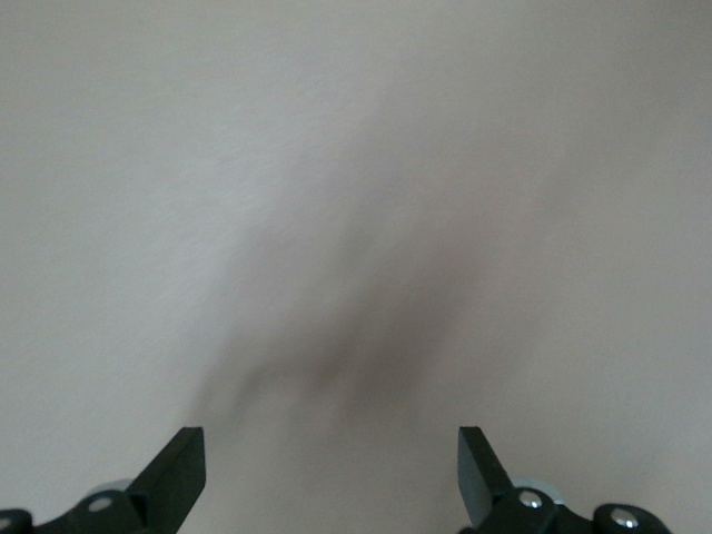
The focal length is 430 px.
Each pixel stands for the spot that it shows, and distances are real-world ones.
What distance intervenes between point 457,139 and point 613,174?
0.10 metres

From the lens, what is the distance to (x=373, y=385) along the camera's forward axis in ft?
0.74

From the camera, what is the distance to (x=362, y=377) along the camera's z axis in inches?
8.83

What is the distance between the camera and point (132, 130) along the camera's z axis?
199mm

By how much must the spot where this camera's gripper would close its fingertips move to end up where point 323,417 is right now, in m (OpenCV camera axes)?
(-0.008, 0.013, 0.057)

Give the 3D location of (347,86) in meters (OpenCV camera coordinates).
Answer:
(-0.006, -0.093, 0.215)

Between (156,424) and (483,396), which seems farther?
(483,396)

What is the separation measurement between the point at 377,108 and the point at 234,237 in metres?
0.10

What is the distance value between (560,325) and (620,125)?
4.65 inches

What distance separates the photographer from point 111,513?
100 millimetres

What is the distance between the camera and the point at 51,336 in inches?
7.85

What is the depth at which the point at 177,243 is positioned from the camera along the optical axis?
0.21 metres

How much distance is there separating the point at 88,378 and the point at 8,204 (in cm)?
8.7

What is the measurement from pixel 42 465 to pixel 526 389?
246 millimetres

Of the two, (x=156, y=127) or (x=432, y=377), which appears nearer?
(x=156, y=127)

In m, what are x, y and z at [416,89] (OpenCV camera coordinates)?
(0.029, -0.093, 0.220)

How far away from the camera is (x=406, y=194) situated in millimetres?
223

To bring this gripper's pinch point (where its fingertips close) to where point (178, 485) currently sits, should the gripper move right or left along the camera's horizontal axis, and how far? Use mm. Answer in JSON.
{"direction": "left", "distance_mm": 44}

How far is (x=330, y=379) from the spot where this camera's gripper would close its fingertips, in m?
0.06

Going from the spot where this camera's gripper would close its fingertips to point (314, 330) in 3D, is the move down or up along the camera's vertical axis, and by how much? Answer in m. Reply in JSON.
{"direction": "up", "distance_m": 0.032}

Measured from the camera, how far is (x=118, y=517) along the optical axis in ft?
0.32

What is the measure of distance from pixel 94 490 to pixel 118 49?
20.8 centimetres

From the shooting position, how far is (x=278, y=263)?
0.21m

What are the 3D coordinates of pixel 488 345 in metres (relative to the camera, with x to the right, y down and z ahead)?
(0.070, 0.040, 0.234)

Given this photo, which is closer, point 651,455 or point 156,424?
point 156,424
